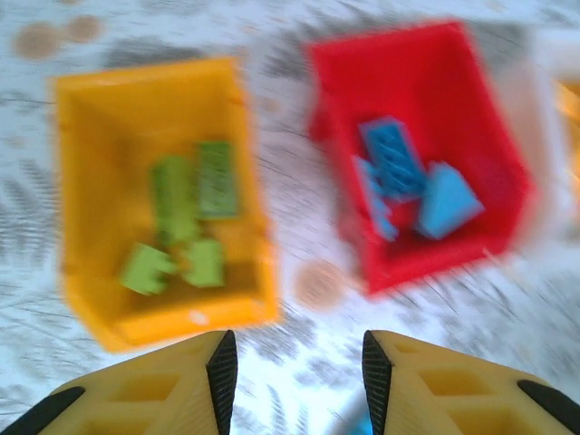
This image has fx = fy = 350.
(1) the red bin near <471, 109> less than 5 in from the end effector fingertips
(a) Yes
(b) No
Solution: (b)
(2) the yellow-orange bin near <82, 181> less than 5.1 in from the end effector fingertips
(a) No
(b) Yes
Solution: (a)
